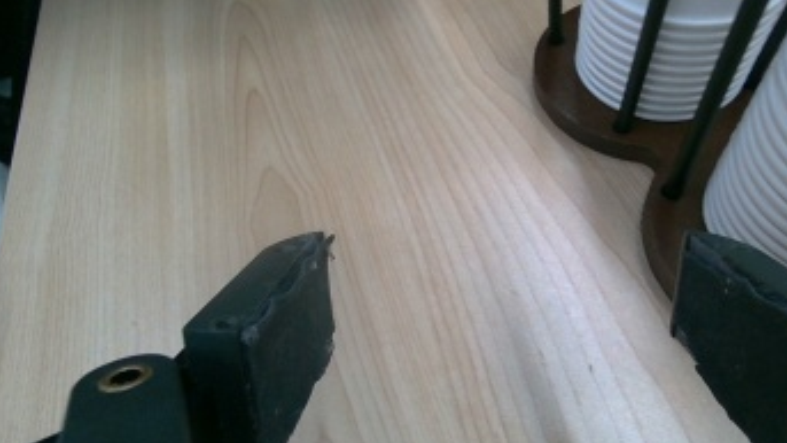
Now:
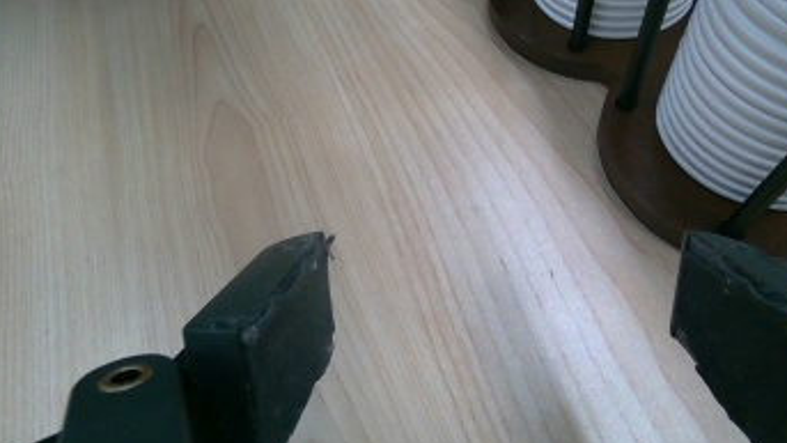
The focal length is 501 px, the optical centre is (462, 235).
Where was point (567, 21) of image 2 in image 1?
[613, 102]
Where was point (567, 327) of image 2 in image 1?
[606, 429]
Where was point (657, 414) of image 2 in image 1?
out of view
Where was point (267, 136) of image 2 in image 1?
[311, 206]
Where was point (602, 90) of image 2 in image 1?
[647, 172]
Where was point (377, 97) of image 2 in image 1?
[420, 170]
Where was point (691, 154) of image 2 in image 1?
hidden
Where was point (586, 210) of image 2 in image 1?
[628, 301]
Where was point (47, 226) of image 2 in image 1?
[100, 288]
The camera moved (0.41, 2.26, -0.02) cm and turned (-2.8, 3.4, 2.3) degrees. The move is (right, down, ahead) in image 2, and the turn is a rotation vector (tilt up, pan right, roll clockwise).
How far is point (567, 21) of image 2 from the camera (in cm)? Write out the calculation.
In image 1: (613, 102)
Lens distortion: small
Without the rotation = (613, 102) rotated by (2.8, -3.4, -2.3) degrees = (577, 72)
Disparity in y = 72 − 21 = 51 px
Pixels from centre = 72 − 235 = -163 px
Depth = (focal length × move down − pixels from centre × move ahead) ÷ disparity = (501 × 2.26 − (-163) × (-0.02)) ÷ 51 = (1132.26 − 3.26) ÷ 51 = 1129 ÷ 51 = 22.1 cm
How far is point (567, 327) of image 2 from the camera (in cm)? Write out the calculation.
In image 1: (606, 429)
Lens distortion: small
Without the rotation = (606, 429) rotated by (2.8, -3.4, -2.3) degrees = (579, 394)
Disparity in y = 394 − 327 = 67 px
Pixels from centre = 394 − 235 = 159 px
Depth = (focal length × move down − pixels from centre × move ahead) ÷ disparity = (501 × 2.26 − 159 × (-0.02)) ÷ 67 = (1132.26 − (-3.18)) ÷ 67 = 1135.44 ÷ 67 = 16.9 cm
